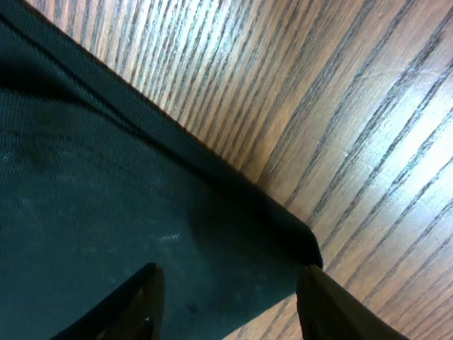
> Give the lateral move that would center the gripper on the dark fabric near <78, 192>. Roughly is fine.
Left: 6 cm
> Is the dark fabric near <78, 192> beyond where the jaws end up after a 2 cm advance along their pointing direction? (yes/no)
Yes
